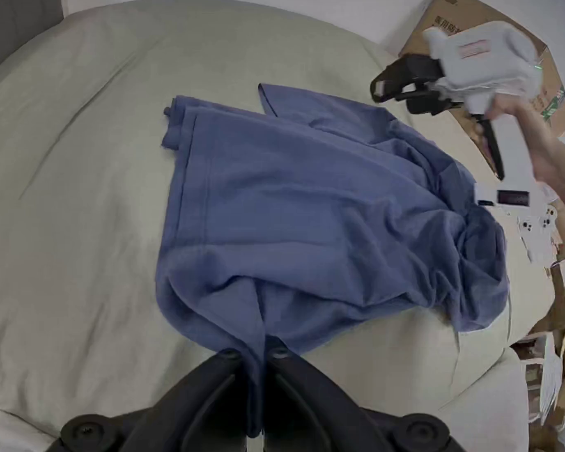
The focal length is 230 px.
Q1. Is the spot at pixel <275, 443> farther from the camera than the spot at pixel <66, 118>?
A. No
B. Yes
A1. A.

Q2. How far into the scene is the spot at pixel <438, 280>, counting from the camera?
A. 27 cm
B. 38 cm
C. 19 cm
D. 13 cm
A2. C.

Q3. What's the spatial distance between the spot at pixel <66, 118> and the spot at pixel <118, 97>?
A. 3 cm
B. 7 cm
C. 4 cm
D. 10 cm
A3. B.

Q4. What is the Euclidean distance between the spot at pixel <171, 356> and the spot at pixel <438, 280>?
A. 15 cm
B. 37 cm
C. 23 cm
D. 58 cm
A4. C.

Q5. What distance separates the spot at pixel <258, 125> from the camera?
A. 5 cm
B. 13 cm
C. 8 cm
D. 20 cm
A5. D.

